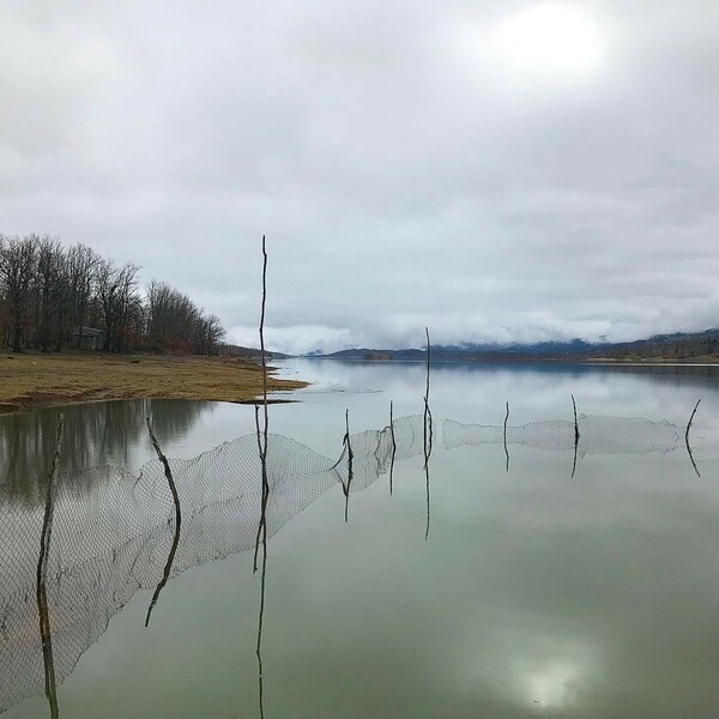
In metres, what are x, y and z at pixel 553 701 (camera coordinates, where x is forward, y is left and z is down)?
(5.80, -1.95, 3.44)

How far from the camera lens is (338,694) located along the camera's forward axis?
234 inches

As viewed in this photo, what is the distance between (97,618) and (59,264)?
2752 inches

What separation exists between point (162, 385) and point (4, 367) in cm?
1019

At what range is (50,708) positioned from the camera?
18.7 feet

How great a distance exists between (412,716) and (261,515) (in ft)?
21.4

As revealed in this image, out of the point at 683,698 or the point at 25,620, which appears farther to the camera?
the point at 25,620

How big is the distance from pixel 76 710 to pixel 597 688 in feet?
17.4

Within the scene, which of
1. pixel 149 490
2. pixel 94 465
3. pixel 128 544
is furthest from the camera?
pixel 94 465

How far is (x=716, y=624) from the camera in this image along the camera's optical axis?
743 centimetres

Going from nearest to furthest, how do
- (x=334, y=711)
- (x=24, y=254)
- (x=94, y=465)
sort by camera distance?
(x=334, y=711), (x=94, y=465), (x=24, y=254)

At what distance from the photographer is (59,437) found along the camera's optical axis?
26.1ft

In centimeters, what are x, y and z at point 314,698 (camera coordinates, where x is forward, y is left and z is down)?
(595, 46, 349)

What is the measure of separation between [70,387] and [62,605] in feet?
97.2

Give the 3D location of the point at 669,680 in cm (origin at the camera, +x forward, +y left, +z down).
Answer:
(620, -333, 345)

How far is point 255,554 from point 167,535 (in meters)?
1.59

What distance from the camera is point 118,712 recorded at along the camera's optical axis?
5680 mm

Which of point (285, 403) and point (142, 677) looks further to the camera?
point (285, 403)

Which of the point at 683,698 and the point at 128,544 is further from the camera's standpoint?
the point at 128,544

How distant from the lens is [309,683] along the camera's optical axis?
20.4 ft

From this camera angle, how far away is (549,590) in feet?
27.7

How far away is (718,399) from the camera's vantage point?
1614 inches

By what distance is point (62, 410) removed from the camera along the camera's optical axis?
26.6m
